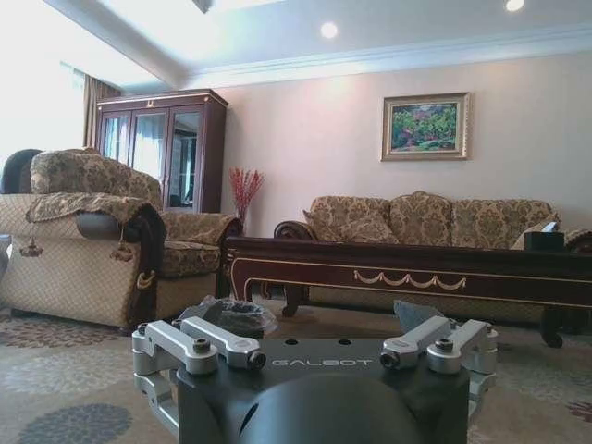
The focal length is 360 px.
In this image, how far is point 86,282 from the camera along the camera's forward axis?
1.75 meters

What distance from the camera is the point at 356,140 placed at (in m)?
3.64

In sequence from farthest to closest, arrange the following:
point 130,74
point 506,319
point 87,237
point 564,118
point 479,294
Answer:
point 130,74 > point 564,118 > point 506,319 > point 87,237 > point 479,294

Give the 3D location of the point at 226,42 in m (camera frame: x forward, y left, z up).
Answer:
(3.620, 0.662, 1.841)

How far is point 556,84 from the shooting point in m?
3.12

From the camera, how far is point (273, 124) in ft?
12.92

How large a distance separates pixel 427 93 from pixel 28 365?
356.9cm

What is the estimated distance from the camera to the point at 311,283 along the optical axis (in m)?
1.61

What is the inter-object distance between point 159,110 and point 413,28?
267.9cm

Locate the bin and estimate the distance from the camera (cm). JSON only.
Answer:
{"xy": [232, 317], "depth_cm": 110.0}

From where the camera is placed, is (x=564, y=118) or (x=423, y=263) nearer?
(x=423, y=263)

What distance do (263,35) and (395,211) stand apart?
6.917 ft

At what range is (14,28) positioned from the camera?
321.2cm

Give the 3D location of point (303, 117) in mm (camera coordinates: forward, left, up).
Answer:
(3831, -128, 1131)

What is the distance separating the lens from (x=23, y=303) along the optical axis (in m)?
1.84

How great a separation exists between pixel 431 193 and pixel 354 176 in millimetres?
749

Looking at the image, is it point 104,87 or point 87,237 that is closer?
point 87,237

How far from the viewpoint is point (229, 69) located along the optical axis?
413.4 centimetres
